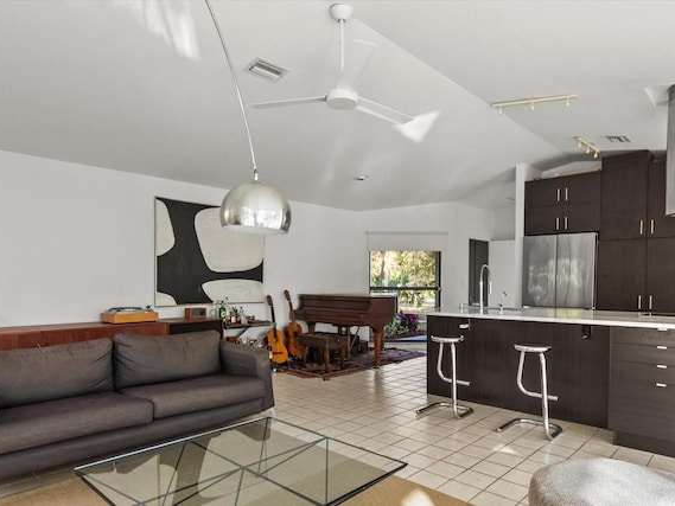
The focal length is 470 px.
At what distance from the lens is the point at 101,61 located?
3.49 meters

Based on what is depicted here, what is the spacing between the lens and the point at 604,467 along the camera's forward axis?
2100mm

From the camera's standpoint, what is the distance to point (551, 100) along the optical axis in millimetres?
4201

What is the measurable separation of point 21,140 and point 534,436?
5210 millimetres

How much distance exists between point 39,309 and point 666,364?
5.52 m

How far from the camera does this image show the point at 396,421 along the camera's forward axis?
426 centimetres

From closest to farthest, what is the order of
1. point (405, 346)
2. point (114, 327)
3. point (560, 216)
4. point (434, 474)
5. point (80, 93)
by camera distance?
point (434, 474) < point (80, 93) < point (114, 327) < point (560, 216) < point (405, 346)

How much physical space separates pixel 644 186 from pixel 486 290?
3401mm

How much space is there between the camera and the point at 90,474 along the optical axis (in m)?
2.32

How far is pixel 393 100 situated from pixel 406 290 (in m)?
5.15

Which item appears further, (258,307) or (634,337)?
(258,307)

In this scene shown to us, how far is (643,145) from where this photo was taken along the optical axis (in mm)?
5559

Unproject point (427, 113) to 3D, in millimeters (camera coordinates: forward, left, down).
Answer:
(4923, -952, -1473)

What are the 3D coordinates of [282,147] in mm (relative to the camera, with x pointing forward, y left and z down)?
(5349, 613, -1194)

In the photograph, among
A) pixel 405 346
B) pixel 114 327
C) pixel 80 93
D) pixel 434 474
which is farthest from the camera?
pixel 405 346

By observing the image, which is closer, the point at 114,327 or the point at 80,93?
the point at 80,93

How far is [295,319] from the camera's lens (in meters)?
7.16

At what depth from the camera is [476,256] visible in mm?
8944

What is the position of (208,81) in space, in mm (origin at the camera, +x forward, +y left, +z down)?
(3964, 1075, -1434)

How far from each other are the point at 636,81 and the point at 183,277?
511 cm

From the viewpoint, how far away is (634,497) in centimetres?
183

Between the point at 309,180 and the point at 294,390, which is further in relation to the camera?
the point at 309,180

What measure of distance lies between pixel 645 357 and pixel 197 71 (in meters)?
4.18
